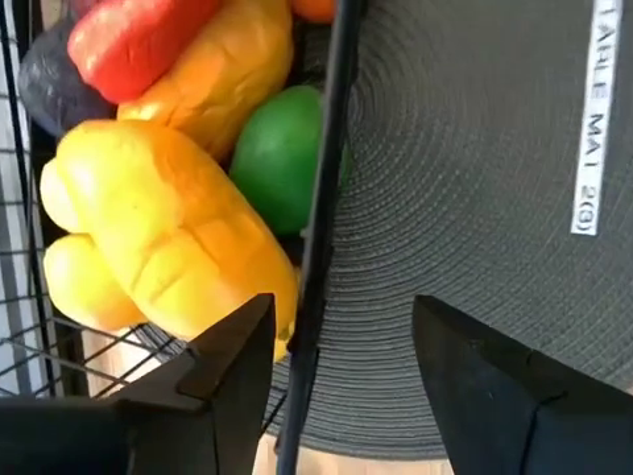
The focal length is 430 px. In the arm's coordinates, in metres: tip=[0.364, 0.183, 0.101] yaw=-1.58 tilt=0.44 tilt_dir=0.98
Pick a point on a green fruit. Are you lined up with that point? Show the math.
Green fruit: pixel (281, 161)
Where the gripper would land: (415, 257)
Gap right in the picture ≈ -0.046 m
Gap up in the picture ≈ 0.044 m
Picture right, in the arm's axes = (cos(yaw), sin(yaw)) = (cos(-1.58), sin(-1.58)) = (-0.009, -1.000)
Picture up, in the arm's axes = (-sin(yaw), cos(yaw)) = (1.000, -0.009)
Move = gap right * picture right + gap up * picture up = -0.046 * (-0.009, -1.000) + 0.044 * (1.000, -0.009) = (0.044, 0.046) m
Goal = tip + move = (0.364, 0.183) + (0.044, 0.046) = (0.408, 0.229) m
Distance to move = sqrt(0.044^2 + 0.046^2) = 0.064 m
Lined up (within 0.02 m)? 0.064 >= 0.02, so no
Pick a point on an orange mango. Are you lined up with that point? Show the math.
Orange mango: pixel (223, 69)
Where the gripper would land: (415, 257)
Gap right in the picture ≈ -0.067 m
Gap up in the picture ≈ 0.079 m
Picture right, in the arm's axes = (cos(yaw), sin(yaw)) = (cos(-1.58), sin(-1.58)) = (-0.009, -1.000)
Picture up, in the arm's axes = (-sin(yaw), cos(yaw)) = (1.000, -0.009)
Move = gap right * picture right + gap up * picture up = -0.067 * (-0.009, -1.000) + 0.079 * (1.000, -0.009) = (0.080, 0.066) m
Goal = tip + move = (0.364, 0.183) + (0.080, 0.066) = (0.444, 0.249) m
Distance to move = sqrt(0.080^2 + 0.066^2) = 0.104 m
Lined up (within 0.02 m)? 0.104 >= 0.02, so no
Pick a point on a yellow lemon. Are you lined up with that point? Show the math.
Yellow lemon: pixel (158, 244)
Where the gripper would land: (415, 257)
Gap right in the picture ≈ -0.076 m
Gap up in the picture ≈ 0.013 m
Picture right, in the arm's axes = (cos(yaw), sin(yaw)) = (cos(-1.58), sin(-1.58)) = (-0.009, -1.000)
Picture up, in the arm's axes = (-sin(yaw), cos(yaw)) = (1.000, -0.009)
Move = gap right * picture right + gap up * picture up = -0.076 * (-0.009, -1.000) + 0.013 * (1.000, -0.009) = (0.014, 0.076) m
Goal = tip + move = (0.364, 0.183) + (0.014, 0.076) = (0.378, 0.259) m
Distance to move = sqrt(0.014^2 + 0.076^2) = 0.077 m
Lined up (within 0.02 m)? 0.077 >= 0.02, so no
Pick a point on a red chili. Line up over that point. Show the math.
Red chili: pixel (125, 37)
Where the gripper would land: (415, 257)
Gap right in the picture ≈ -0.094 m
Gap up in the picture ≈ 0.088 m
Picture right, in the arm's axes = (cos(yaw), sin(yaw)) = (cos(-1.58), sin(-1.58)) = (-0.009, -1.000)
Picture up, in the arm's axes = (-sin(yaw), cos(yaw)) = (1.000, -0.009)
Move = gap right * picture right + gap up * picture up = -0.094 * (-0.009, -1.000) + 0.088 * (1.000, -0.009) = (0.089, 0.093) m
Goal = tip + move = (0.364, 0.183) + (0.089, 0.093) = (0.453, 0.276) m
Distance to move = sqrt(0.089^2 + 0.093^2) = 0.129 m
Lined up before the move (within 0.02 m)? 0.129 >= 0.02, so no
